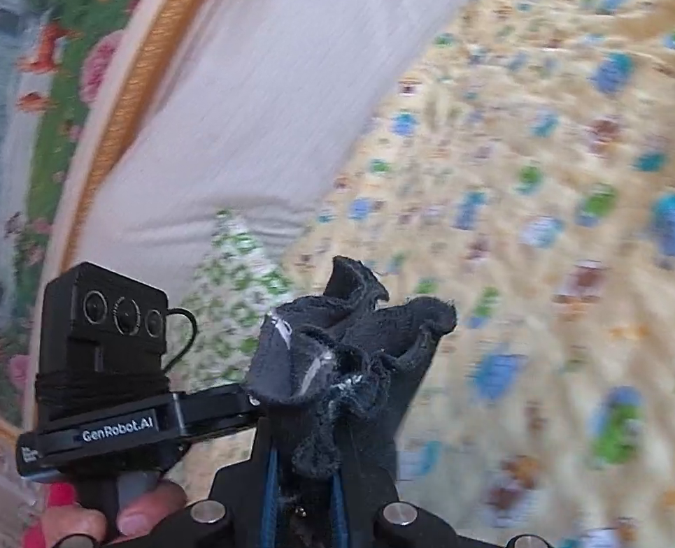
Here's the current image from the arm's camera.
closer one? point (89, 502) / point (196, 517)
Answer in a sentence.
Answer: It looks like point (196, 517) is nearer.
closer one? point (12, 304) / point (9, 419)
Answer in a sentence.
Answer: It looks like point (12, 304) is nearer.
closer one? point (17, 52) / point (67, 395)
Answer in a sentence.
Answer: It looks like point (67, 395) is nearer.
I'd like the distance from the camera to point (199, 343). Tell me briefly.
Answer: Close to 0.702 metres.
